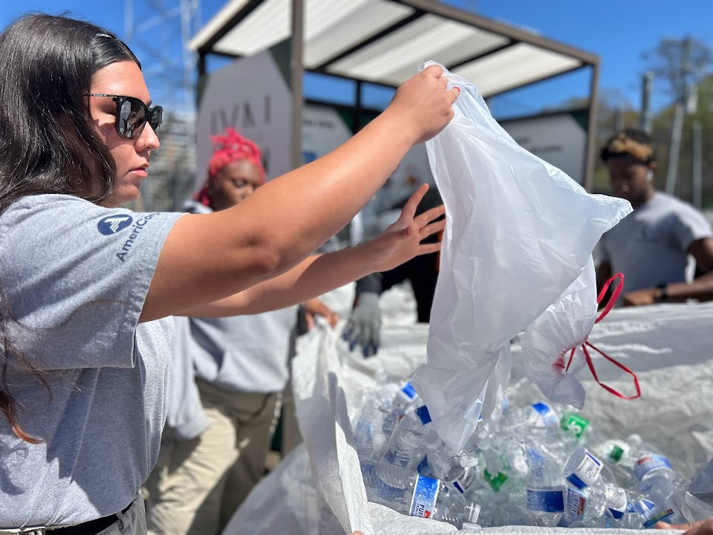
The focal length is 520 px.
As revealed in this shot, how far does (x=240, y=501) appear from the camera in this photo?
2373mm

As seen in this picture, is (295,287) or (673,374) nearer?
(295,287)

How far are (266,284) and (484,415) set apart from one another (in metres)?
0.61

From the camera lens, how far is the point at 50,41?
788 millimetres

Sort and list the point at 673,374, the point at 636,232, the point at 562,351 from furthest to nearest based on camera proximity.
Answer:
1. the point at 636,232
2. the point at 673,374
3. the point at 562,351

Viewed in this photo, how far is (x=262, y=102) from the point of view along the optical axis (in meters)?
3.11

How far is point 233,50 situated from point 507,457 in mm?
4536

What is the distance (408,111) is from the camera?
0.81 metres

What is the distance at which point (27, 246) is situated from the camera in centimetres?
67

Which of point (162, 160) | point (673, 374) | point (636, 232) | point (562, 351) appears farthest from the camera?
point (162, 160)

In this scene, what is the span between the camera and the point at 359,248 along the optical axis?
120 centimetres

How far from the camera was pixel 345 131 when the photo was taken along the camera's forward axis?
5676 millimetres

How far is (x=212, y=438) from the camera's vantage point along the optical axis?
2.12 metres

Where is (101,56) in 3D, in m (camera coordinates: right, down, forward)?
(-0.41, -0.34, 0.83)

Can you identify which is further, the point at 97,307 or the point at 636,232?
the point at 636,232

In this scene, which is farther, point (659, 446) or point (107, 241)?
point (659, 446)

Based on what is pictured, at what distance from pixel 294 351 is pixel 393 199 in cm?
404

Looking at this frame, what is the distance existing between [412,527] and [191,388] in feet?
3.94

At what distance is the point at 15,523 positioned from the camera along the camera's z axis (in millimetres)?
785

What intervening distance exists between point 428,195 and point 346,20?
242 cm

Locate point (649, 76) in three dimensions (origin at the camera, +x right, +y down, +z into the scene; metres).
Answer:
(2.69, -1.75, 4.76)

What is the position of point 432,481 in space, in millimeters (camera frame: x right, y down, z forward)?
(159, 448, 1083)

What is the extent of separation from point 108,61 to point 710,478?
1.34 m
